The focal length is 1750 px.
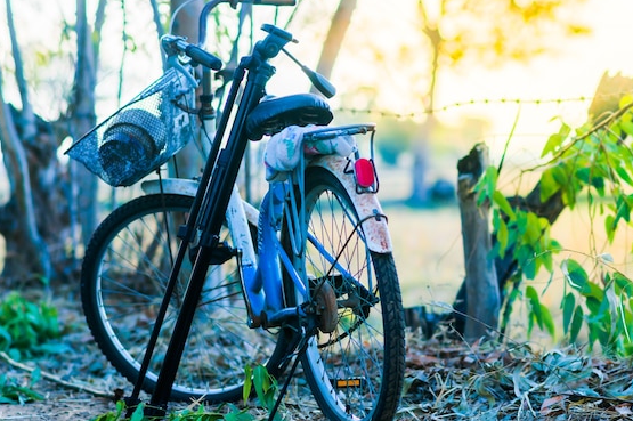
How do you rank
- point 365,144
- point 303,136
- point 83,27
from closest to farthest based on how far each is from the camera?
point 303,136 → point 83,27 → point 365,144

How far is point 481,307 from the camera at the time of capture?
25.8ft

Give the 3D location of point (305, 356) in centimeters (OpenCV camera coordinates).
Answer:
(-4, 50, 601)

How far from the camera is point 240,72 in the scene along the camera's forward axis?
5.49 m

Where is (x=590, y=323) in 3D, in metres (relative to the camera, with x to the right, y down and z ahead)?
(1.13, 0.47, 7.20)

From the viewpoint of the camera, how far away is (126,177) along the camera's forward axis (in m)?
5.95

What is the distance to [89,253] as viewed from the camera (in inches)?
272

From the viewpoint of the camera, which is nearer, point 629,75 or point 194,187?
point 194,187

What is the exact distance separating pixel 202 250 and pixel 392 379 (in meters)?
1.00

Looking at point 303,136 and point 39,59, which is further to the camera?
point 39,59

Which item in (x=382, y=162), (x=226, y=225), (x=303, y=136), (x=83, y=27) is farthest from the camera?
(x=382, y=162)

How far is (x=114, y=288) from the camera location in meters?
11.8

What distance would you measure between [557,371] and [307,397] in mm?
1086

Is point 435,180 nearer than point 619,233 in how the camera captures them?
No

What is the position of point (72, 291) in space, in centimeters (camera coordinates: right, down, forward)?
(-176, 59, 1262)

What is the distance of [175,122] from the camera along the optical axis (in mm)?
6004

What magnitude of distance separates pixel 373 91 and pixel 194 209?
13.6 metres

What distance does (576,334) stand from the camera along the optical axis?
7.27 metres

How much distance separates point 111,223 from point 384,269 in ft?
7.32

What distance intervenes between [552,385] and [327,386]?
776 mm

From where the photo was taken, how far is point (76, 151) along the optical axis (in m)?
6.11

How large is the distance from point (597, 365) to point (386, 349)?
160 cm

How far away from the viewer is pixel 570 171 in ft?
25.3
